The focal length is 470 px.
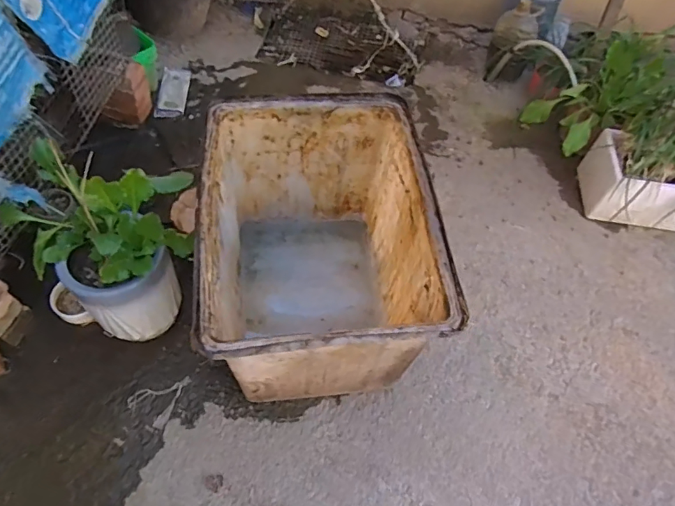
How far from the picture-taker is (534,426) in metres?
1.289

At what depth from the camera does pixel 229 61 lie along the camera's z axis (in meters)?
2.101

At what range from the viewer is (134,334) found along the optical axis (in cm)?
127.0

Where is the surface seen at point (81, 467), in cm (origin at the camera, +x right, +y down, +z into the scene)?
(-64.1, 53.7, 113.5)

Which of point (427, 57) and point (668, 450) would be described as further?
point (427, 57)

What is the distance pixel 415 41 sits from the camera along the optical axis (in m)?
2.223

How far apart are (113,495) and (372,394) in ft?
2.310

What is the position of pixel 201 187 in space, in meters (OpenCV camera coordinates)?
(-0.308, -0.148, 1.060)

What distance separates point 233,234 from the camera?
4.211 feet

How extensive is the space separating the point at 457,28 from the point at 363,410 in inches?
71.67

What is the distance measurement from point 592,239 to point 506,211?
11.86 inches

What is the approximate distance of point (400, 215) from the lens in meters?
1.281

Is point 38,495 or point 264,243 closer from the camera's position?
point 38,495

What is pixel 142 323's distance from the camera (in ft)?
4.088

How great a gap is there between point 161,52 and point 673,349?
220.4cm

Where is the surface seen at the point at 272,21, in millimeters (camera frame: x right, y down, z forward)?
(-308, -1078, 2243)

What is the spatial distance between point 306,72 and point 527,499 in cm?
181.4

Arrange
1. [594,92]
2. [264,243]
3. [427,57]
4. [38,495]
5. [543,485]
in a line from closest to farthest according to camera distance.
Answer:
[38,495] < [543,485] < [264,243] < [594,92] < [427,57]

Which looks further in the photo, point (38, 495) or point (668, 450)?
point (668, 450)

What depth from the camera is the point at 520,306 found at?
149.2 cm

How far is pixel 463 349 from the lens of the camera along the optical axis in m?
1.404

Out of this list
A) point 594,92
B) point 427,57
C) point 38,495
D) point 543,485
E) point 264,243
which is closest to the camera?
point 38,495

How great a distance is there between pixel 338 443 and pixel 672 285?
47.20 inches
